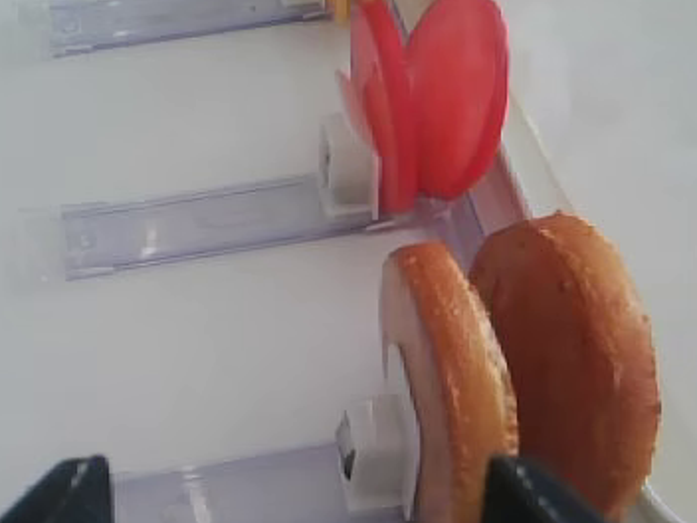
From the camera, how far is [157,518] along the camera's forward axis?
1.070ft

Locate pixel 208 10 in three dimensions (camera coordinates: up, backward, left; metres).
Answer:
(0.126, -0.486, 0.070)

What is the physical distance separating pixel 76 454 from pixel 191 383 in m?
0.048

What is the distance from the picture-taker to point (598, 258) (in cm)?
27.4

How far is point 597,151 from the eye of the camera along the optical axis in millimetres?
431

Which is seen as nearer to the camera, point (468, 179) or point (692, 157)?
point (468, 179)

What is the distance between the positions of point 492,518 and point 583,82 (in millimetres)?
374

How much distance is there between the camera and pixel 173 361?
363 mm

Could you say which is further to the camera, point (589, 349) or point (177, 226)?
point (177, 226)

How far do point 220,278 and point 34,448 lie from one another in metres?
0.097

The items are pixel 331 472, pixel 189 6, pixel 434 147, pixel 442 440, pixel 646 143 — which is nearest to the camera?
pixel 442 440

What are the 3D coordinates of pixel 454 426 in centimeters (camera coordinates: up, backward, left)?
(-4.2, -25.0, -2.7)

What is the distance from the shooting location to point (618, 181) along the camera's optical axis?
0.422m

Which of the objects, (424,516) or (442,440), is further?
(424,516)

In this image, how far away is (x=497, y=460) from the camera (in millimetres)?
117

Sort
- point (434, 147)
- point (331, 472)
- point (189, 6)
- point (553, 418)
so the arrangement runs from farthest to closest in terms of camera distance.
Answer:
point (189, 6) → point (434, 147) → point (331, 472) → point (553, 418)

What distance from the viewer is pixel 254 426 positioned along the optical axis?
34.8 centimetres

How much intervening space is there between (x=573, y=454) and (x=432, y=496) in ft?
0.135

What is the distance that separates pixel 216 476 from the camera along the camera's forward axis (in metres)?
0.335

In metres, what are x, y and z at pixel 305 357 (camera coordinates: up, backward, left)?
(-0.036, -0.366, 0.016)

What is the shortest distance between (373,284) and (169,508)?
11.9 cm

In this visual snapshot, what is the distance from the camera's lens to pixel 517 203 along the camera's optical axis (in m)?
0.389

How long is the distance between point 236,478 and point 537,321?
4.69 inches
